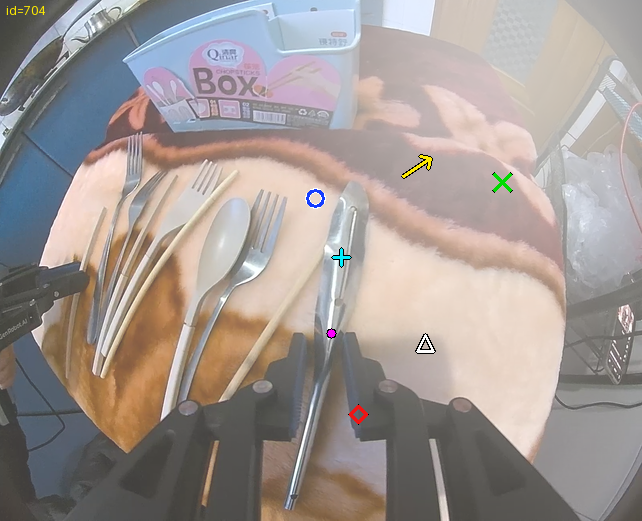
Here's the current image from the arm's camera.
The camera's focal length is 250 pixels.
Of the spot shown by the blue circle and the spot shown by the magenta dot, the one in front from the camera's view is the spot shown by the magenta dot.
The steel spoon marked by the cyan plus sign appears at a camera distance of five inches.
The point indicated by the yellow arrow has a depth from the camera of six inches.
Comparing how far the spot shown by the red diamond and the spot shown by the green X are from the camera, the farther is the spot shown by the green X.
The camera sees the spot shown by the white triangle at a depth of five inches.
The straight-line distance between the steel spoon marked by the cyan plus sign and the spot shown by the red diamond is three inches.
